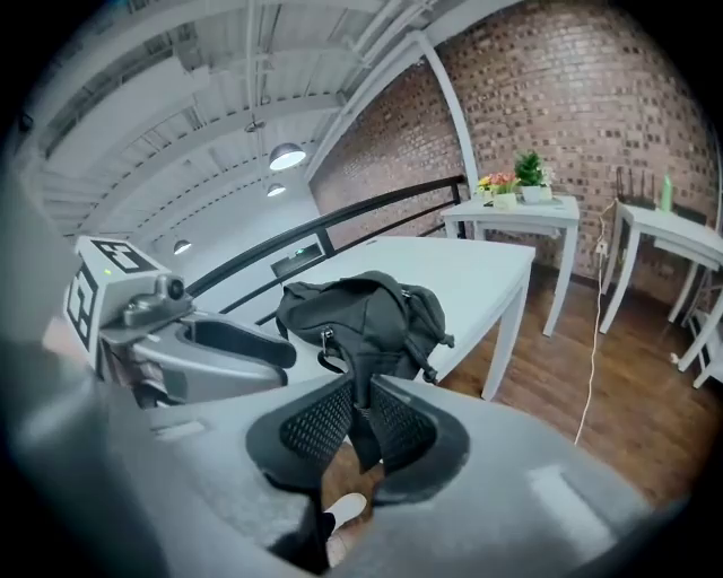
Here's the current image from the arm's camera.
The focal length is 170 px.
Which sits further from the lens, the spot at pixel (x=339, y=187) or the spot at pixel (x=428, y=158)?

That would be the spot at pixel (x=339, y=187).

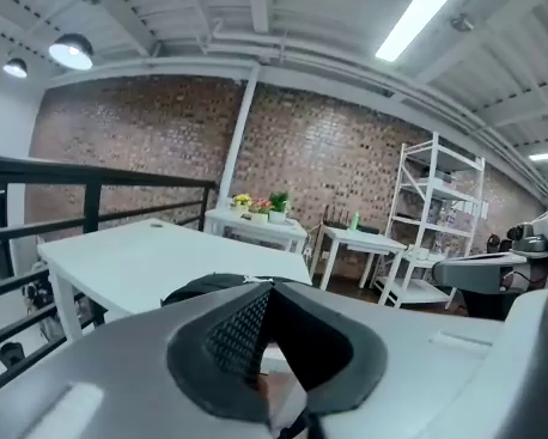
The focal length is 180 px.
Which sits further from the lens, the spot at pixel (x=347, y=187) or the table seen at (x=142, y=254)?

That would be the spot at pixel (x=347, y=187).

